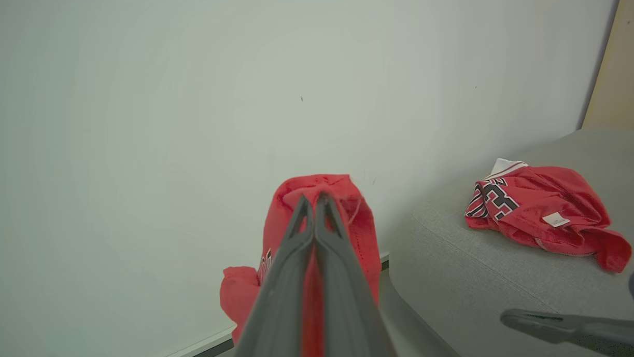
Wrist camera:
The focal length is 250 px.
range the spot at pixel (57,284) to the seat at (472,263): 76 cm
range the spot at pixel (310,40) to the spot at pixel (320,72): 6 cm
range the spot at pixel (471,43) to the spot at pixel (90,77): 85 cm
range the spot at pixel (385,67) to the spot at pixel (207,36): 38 cm
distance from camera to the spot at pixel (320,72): 52 cm
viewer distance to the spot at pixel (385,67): 59 cm
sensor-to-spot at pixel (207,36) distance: 41 cm
